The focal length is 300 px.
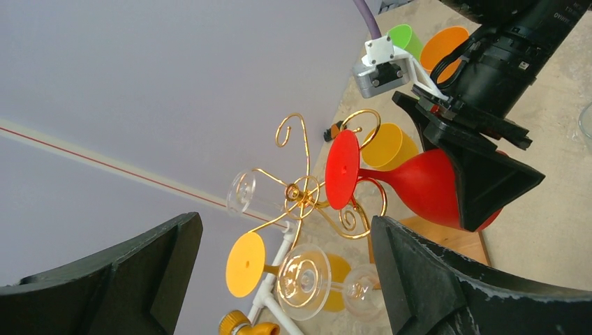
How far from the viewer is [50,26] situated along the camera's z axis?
51.5 centimetres

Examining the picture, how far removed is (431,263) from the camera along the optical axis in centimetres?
8.5

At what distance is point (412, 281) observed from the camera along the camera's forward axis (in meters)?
0.097

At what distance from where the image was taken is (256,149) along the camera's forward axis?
779 mm

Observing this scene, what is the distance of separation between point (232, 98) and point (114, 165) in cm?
29.6

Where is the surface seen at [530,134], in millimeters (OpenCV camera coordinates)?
(385, -60, 496)

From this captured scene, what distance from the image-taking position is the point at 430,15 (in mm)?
780

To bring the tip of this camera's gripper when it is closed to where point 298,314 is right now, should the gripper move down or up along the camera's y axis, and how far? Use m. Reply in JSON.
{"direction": "down", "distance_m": 0.104}

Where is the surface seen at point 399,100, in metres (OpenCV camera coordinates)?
(0.104, -0.073, 0.313)

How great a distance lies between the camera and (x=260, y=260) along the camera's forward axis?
0.342 meters

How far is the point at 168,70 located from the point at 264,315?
25.22 inches

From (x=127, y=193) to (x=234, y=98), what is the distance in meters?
0.319

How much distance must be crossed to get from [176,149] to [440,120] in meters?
0.581

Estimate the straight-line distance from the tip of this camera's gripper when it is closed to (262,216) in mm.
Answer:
638

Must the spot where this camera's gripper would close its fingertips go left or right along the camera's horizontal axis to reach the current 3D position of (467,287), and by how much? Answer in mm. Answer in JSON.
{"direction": "right", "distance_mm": 46}

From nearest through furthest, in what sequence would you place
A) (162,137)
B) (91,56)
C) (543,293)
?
1. (543,293)
2. (91,56)
3. (162,137)

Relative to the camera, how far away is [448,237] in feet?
1.675

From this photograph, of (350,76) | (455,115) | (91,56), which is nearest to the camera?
(455,115)

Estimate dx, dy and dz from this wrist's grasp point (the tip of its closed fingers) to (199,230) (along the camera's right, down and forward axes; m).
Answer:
(-0.042, 0.006, 0.000)

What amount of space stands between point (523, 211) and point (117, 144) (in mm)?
736

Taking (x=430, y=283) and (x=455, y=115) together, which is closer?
(x=430, y=283)

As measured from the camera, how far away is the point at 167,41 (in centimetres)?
62.5

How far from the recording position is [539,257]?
426 millimetres

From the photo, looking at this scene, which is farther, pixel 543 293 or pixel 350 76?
pixel 350 76

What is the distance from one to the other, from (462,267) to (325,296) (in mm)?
198

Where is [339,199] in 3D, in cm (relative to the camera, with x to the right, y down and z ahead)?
(3.5, 2.7, 27.3)

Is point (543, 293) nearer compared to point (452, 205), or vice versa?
point (543, 293)
